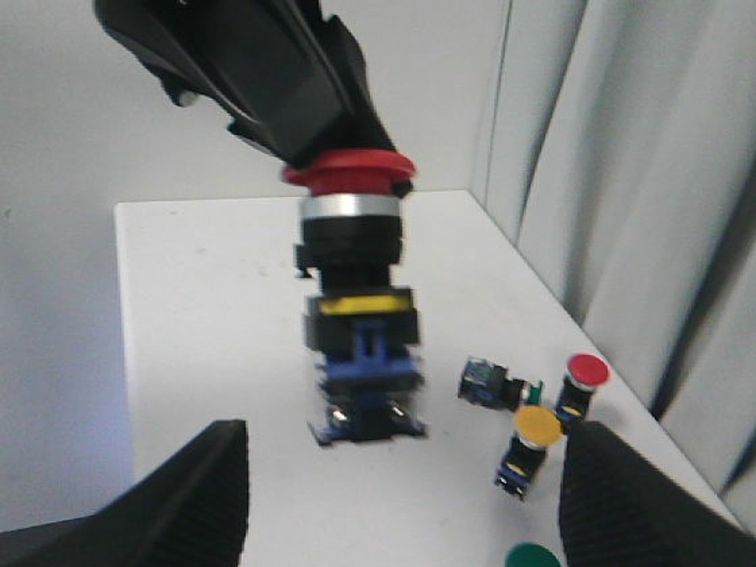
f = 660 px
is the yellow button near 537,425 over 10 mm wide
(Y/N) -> Y
